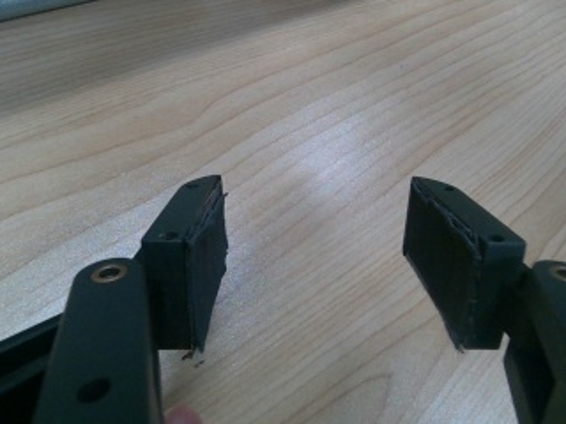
Of the spot at pixel (425, 359) and the spot at pixel (558, 129), the camera is farther from the spot at pixel (558, 129).
Measured from the camera, the closer of the spot at pixel (529, 175) and the spot at pixel (43, 308) is the spot at pixel (43, 308).
The camera is separated from the spot at pixel (294, 89) by 180 mm.
